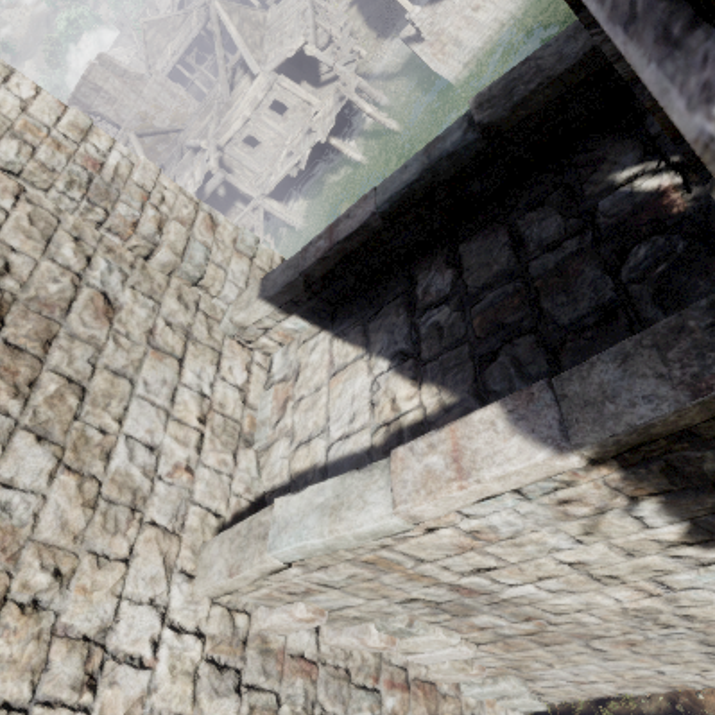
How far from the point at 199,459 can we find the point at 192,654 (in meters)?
1.85

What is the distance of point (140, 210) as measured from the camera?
6656 mm

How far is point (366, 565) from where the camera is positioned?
461 cm

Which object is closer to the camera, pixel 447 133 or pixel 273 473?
pixel 447 133

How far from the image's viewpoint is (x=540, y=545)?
4.23 meters

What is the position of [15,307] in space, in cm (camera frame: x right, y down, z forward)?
(-338, -50, 527)

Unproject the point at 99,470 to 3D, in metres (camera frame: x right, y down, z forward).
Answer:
(-2.48, 1.07, 5.33)

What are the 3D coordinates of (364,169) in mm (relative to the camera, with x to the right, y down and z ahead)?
(222, -8818, 26257)

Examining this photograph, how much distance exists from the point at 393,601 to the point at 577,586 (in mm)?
1504

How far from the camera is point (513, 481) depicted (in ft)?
11.4

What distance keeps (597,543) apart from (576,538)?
178 millimetres

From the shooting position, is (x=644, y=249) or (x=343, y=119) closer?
(x=644, y=249)

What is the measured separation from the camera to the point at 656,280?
4.11m

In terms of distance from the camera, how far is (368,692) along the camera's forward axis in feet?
21.9

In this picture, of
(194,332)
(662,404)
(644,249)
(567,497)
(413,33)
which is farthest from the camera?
(413,33)

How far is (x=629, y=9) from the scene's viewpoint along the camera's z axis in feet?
2.01

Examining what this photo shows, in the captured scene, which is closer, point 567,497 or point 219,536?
point 567,497

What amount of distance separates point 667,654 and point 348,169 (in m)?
24.4

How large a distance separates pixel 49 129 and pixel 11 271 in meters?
1.89

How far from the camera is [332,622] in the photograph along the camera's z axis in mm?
5854

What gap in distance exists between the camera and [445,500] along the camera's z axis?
3.67 meters

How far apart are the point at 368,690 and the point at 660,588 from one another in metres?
3.45

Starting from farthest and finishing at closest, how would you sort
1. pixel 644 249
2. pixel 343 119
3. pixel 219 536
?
1. pixel 343 119
2. pixel 219 536
3. pixel 644 249
